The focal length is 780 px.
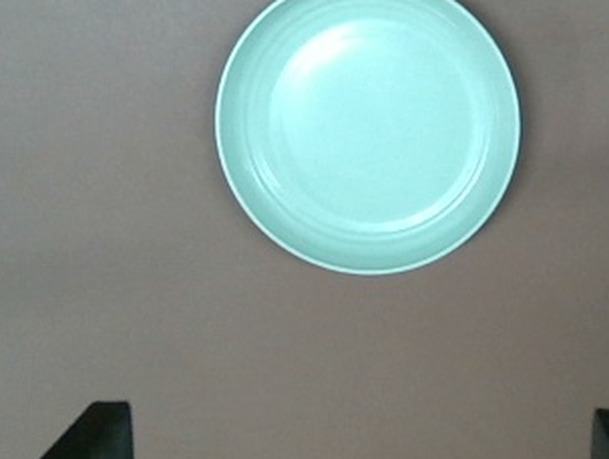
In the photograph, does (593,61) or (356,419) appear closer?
(593,61)

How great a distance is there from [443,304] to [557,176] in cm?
12.3

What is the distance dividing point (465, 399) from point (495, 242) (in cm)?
12.3

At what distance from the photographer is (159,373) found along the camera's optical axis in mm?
613

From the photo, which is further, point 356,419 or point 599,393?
point 356,419

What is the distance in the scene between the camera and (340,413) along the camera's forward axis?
23.54 inches

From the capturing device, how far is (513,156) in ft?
1.61

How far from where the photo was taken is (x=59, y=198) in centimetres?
58.5

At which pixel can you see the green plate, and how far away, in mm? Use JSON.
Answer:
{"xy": [368, 123], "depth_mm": 525}

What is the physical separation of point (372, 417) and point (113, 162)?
265 mm

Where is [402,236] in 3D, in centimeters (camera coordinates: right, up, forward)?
(6.9, -0.4, 53.8)

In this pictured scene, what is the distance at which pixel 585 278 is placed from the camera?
536 mm

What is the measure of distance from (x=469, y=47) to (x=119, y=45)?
0.24 meters

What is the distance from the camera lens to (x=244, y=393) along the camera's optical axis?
1.988 ft

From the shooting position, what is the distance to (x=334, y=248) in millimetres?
543

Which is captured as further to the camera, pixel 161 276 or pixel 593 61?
pixel 161 276

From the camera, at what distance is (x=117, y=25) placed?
54.0 centimetres

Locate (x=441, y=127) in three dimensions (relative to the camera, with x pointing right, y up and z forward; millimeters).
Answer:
(92, 69, 517)
